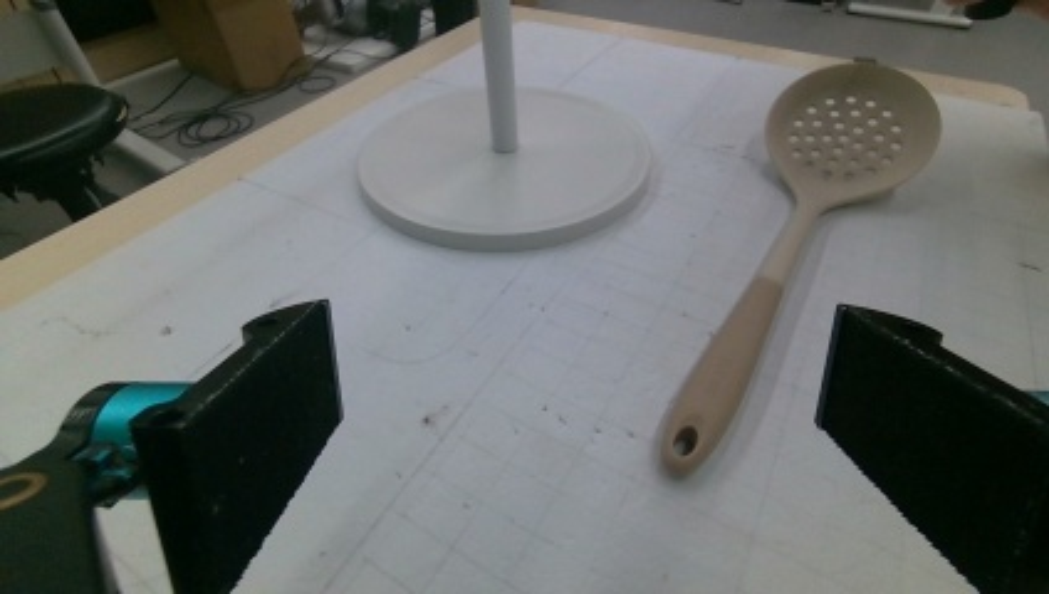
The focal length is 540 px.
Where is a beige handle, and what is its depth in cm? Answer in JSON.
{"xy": [701, 414], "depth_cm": 22.3}
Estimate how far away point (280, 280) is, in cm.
31.0
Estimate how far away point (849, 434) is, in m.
0.087
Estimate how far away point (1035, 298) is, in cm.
29.1
